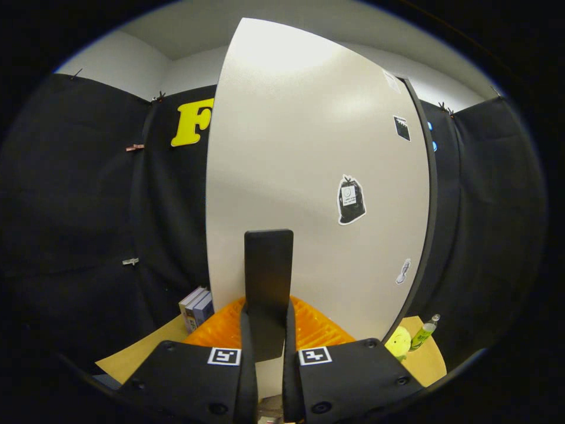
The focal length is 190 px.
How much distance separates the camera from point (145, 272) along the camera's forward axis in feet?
2.623

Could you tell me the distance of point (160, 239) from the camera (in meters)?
0.809

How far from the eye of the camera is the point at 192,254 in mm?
809

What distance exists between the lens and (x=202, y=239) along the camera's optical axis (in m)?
0.804

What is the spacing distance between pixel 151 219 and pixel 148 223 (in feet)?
0.105

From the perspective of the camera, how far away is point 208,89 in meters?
0.726

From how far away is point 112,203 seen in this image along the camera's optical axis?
63.9 cm

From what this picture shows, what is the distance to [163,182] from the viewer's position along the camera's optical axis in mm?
783

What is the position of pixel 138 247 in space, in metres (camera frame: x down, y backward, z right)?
(0.206, -0.786, -0.751)

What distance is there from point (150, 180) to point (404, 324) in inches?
56.06

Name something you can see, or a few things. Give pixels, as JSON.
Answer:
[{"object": "flat black handle", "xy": [269, 277]}, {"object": "yellow-green ball", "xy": [398, 341]}, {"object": "shoe cabinet door", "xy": [301, 147]}, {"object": "green bottle", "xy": [424, 333]}]

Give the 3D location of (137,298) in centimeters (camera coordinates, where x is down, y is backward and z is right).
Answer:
(53.8, -73.0, -79.1)

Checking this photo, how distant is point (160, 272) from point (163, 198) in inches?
17.58

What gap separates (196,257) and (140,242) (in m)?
0.341

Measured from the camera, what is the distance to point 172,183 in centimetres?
78.9
